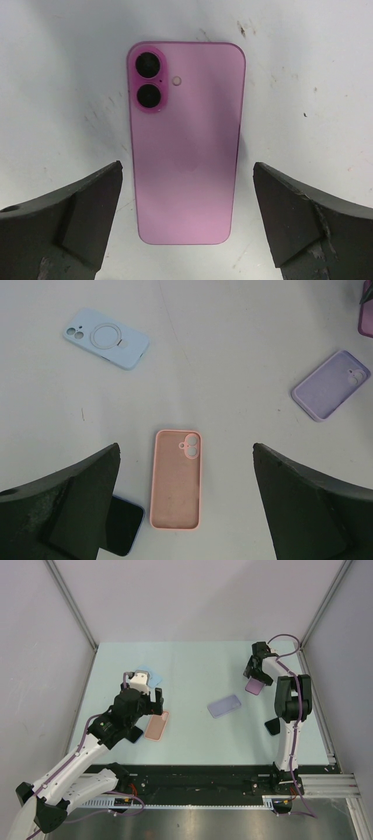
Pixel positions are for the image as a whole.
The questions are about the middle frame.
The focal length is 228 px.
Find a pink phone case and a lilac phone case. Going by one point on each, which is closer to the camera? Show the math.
Pink phone case: pixel (176, 479), depth ≈ 35.7 cm
Lilac phone case: pixel (331, 385), depth ≈ 41.2 cm
Comparison: 35.7 < 41.2
Closer: pink phone case
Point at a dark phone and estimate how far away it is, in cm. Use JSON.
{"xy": [121, 533], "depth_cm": 32.8}
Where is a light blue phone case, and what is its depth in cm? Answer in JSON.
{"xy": [105, 338], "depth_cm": 41.4}
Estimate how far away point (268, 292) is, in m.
0.47
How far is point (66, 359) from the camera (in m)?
0.41
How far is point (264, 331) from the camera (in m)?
0.44
